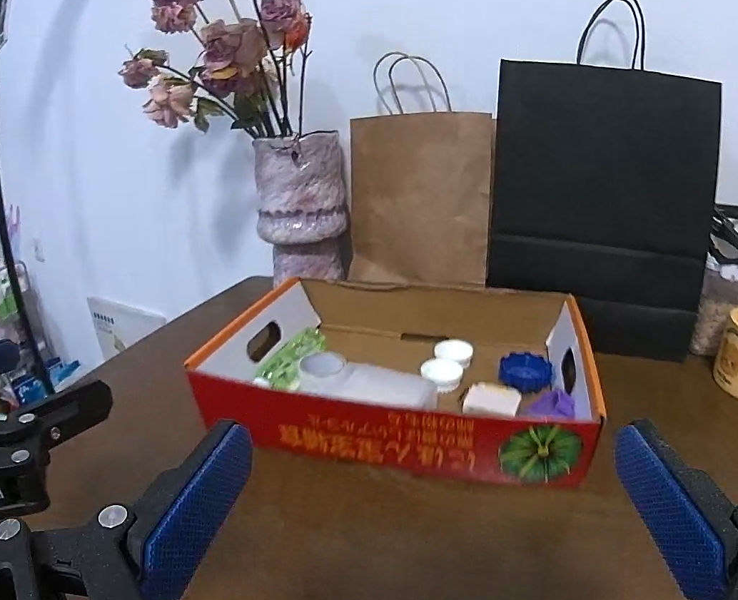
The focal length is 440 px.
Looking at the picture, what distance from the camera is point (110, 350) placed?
3.837 feet

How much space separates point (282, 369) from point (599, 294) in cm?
34.1

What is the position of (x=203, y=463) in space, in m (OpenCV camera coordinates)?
(-0.037, 0.035, 0.086)

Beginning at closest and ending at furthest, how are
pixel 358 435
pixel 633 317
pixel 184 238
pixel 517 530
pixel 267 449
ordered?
1. pixel 517 530
2. pixel 358 435
3. pixel 267 449
4. pixel 633 317
5. pixel 184 238

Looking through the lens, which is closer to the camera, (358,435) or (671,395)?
(358,435)

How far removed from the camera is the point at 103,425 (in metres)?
0.37

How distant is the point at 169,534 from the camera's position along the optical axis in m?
0.07

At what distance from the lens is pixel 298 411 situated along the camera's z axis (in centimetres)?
31.2

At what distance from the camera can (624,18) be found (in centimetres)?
39.0

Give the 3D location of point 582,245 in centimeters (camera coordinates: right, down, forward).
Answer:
(22.6, -5.9, 42.7)

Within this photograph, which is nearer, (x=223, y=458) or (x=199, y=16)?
(x=223, y=458)

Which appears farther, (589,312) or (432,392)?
(589,312)

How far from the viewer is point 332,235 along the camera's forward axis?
588 mm

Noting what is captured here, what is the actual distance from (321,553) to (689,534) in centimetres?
24.3

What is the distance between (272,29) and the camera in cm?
41.0

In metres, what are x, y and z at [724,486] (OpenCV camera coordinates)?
(0.270, 0.152, 0.235)

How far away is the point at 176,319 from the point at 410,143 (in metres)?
0.41

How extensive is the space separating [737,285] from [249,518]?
0.53 meters

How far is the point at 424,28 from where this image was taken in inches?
19.93

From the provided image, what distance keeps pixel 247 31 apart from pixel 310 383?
38.5cm

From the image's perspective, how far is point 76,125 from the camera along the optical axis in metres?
0.92

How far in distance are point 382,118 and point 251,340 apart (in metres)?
0.33

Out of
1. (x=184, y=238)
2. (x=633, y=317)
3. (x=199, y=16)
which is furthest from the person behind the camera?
(x=184, y=238)
